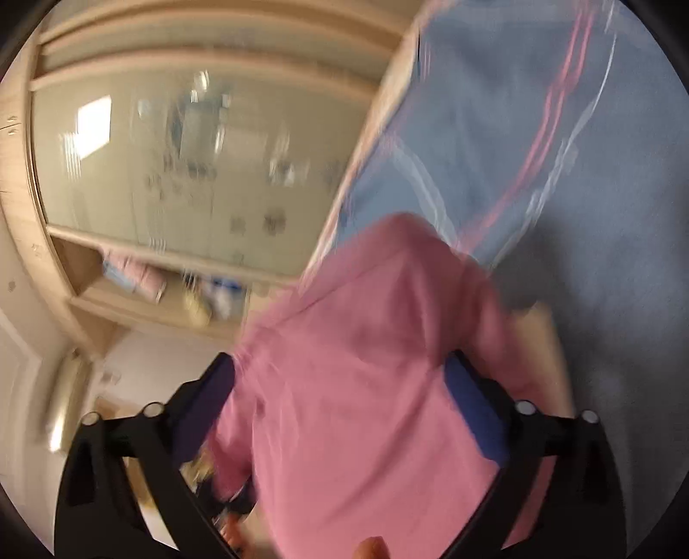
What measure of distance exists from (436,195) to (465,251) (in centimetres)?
9.0

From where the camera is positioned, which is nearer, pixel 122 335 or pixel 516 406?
pixel 516 406

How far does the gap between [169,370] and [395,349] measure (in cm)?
226.0

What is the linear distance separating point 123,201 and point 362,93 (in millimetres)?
854

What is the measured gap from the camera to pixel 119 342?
5.356 feet

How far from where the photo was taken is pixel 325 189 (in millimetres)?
772

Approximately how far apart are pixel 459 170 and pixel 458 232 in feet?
0.230

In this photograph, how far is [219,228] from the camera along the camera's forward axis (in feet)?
2.705

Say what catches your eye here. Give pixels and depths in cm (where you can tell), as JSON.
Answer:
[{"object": "blue cover", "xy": [581, 171]}, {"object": "open shelf", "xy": [150, 296], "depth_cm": 96.3}]

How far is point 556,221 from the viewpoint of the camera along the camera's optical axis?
0.417 ft

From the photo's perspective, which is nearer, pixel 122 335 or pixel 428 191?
pixel 428 191

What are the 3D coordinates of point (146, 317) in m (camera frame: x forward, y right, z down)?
(1.149, -1.058, 0.199)

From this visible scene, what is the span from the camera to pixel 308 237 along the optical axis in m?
0.893

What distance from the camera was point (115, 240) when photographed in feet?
2.524

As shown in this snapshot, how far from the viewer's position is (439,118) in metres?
0.278

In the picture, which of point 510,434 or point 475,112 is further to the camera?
point 475,112

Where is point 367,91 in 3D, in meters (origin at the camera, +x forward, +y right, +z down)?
(0.558, 0.066, -0.487)

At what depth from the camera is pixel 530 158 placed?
0.150 metres
